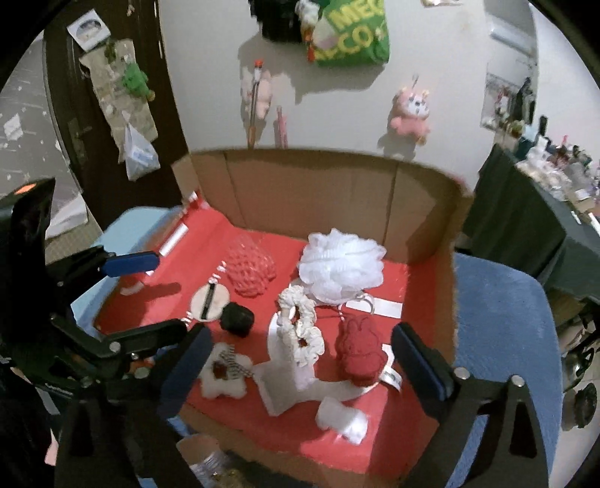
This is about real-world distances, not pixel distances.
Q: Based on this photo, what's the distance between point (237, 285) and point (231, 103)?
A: That's roughly 1.254 m.
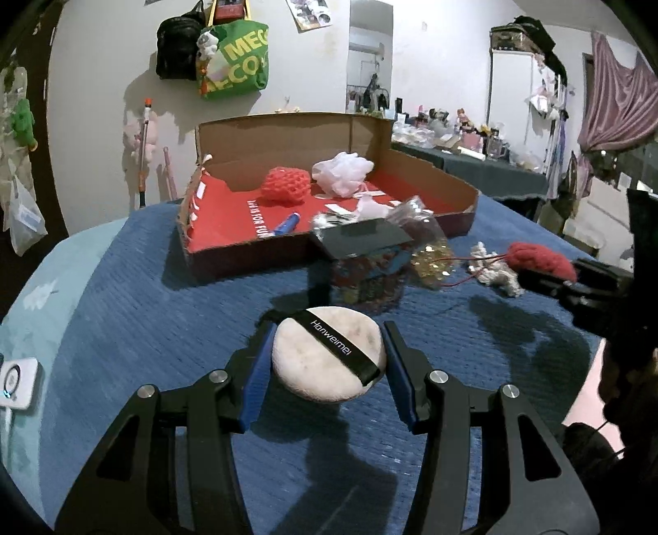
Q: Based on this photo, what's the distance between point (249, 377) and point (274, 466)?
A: That's roughly 0.070 m.
